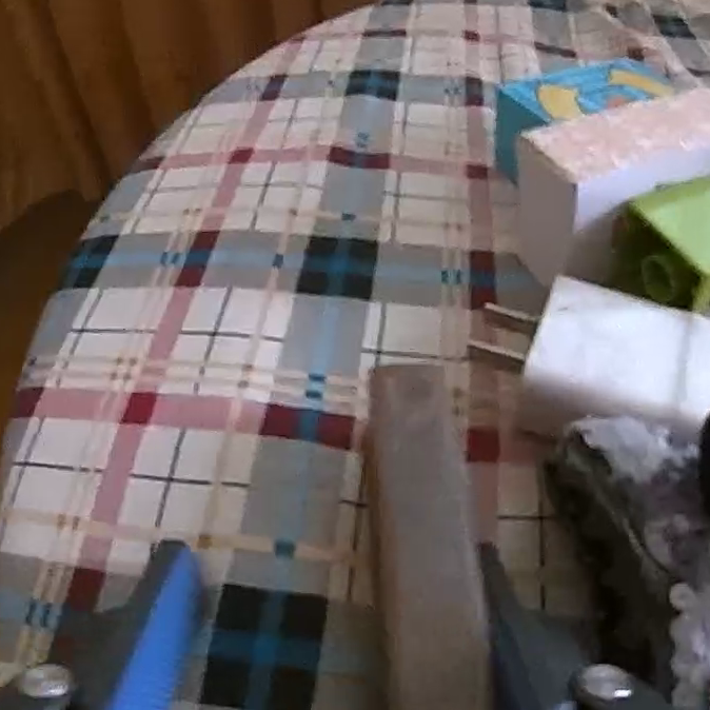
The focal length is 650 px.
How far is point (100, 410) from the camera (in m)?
0.15
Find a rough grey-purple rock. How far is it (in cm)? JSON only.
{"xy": [681, 583], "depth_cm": 9.2}
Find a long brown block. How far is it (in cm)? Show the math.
Position in the image: (433, 604)
Opposite edges: (379, 632), (490, 624)
Apparent size = √((490 - 379)² + (632 - 624)²) = 111 px
True size ≈ 1.8 cm
Depth = focal length · true size / apparent size = 650 · 1.8 / 111 = 10.5 cm
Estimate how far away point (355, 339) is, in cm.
16.2
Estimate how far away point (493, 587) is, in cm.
10.1
